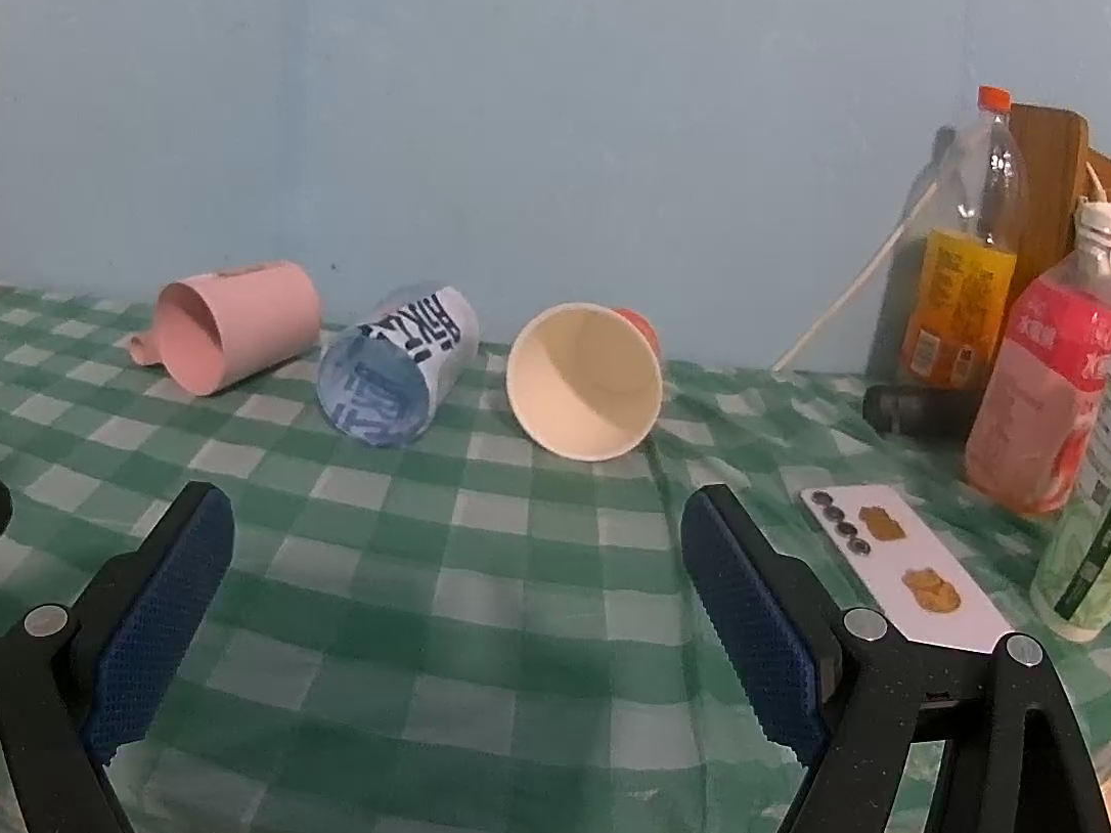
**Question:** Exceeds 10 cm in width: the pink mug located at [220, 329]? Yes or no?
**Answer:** no

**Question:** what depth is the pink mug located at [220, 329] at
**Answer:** 349 mm

